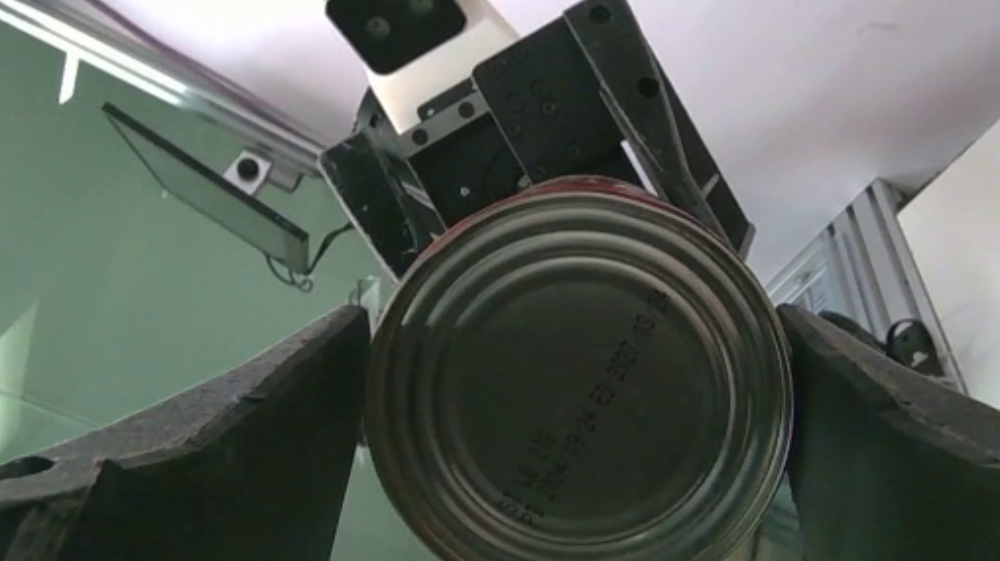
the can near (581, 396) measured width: 3 inches
